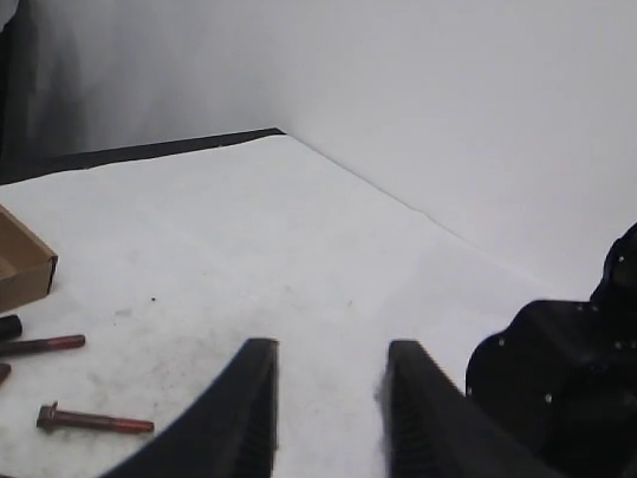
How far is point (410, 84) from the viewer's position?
84.5 centimetres

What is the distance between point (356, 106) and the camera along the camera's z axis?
91.2 centimetres

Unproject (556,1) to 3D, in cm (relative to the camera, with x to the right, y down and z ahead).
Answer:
(28.6, -28.6, 69.8)

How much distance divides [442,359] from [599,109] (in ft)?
1.22

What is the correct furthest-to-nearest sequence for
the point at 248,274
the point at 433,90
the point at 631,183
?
the point at 433,90, the point at 631,183, the point at 248,274

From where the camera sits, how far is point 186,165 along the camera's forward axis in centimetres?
78.5

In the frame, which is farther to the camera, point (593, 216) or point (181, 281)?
point (593, 216)

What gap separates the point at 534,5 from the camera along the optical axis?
0.71m

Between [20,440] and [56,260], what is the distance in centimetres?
15.4

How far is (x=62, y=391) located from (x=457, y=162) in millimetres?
606

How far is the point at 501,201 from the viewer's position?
814 mm

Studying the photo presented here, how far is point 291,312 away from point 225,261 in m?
0.10

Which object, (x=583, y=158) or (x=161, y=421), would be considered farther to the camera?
(x=583, y=158)

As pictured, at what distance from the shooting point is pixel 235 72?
1036 millimetres

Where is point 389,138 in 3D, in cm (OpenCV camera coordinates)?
(10.9, -15.5, 89.3)

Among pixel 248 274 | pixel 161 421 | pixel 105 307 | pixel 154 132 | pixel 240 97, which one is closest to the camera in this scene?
pixel 161 421

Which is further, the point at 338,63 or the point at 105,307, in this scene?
the point at 338,63

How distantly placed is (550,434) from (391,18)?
71.6cm

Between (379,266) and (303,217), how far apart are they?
12.2 cm

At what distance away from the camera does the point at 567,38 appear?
702 mm

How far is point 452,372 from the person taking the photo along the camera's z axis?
22.65 inches

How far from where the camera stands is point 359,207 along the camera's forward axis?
844 mm

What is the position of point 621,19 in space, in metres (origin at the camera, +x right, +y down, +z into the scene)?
(0.345, -0.251, 0.663)
